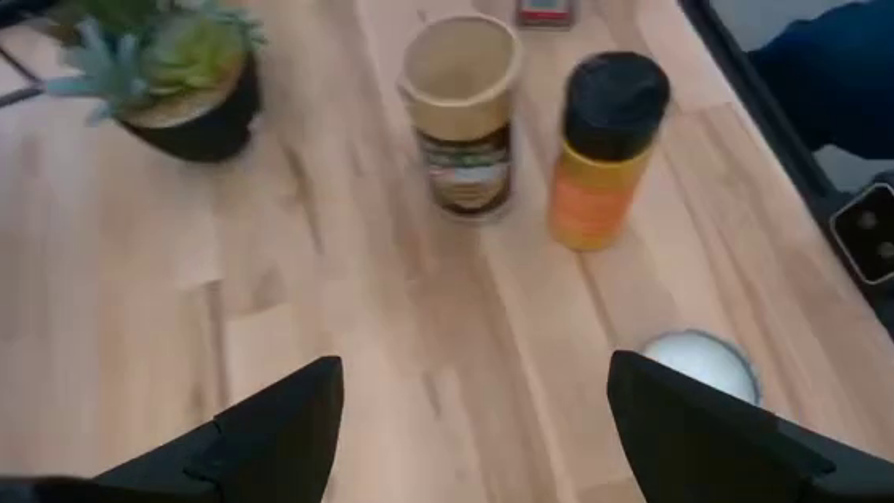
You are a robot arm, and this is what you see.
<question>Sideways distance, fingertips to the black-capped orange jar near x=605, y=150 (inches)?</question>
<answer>The side-to-side move that centers the gripper on the black-capped orange jar near x=605, y=150 is 2.5 in right.</answer>
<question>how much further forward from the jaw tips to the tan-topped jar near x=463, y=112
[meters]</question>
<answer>Along where the gripper points, the separation between its tips and the tan-topped jar near x=463, y=112 is 0.150 m.</answer>
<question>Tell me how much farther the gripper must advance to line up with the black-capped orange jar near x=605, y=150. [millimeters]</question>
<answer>The along-axis distance from the fingertips to the black-capped orange jar near x=605, y=150 works out to 137 mm.</answer>
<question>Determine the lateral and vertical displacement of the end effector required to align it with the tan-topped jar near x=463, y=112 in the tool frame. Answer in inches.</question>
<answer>In the tool frame, pointing the fingers straight at the tan-topped jar near x=463, y=112 calls for a shift of 0.1 in right and 2.1 in up.</answer>
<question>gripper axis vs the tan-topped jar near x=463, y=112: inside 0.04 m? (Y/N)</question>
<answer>N</answer>
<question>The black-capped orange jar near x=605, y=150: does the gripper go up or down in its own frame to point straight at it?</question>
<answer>To aim directly at the black-capped orange jar near x=605, y=150, the end effector must shift, in its own frame, up.</answer>
